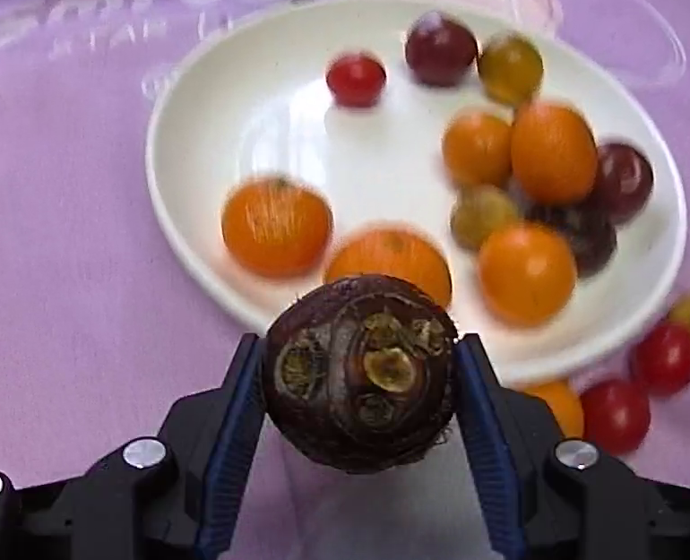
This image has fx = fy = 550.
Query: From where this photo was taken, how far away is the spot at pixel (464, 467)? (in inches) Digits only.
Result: 7.4
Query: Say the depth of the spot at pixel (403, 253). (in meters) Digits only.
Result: 0.184
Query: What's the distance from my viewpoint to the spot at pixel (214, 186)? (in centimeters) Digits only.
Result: 24.2
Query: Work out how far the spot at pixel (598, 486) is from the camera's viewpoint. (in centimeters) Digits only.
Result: 7.0
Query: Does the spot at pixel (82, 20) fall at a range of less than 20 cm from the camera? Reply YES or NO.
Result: NO
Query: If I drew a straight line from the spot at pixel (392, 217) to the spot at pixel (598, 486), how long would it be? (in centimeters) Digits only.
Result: 18.5
